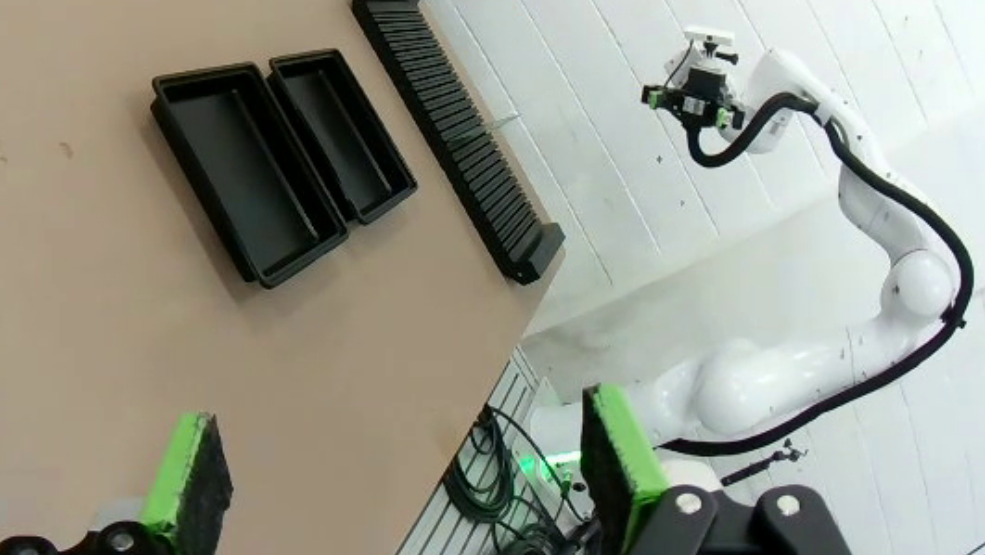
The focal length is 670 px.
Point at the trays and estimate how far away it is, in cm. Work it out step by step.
Pixel: (247, 175)
Edges: (195, 71), (303, 268)
Apparent size = √((303 - 195)² + (268 - 71)²) = 225 px
True size ≈ 19.1 cm
Distance from the camera = focal length · true size / apparent size = 670 · 19.1 / 225 = 56.9 cm
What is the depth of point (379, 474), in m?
0.549
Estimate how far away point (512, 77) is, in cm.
209.9
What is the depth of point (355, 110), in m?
0.757
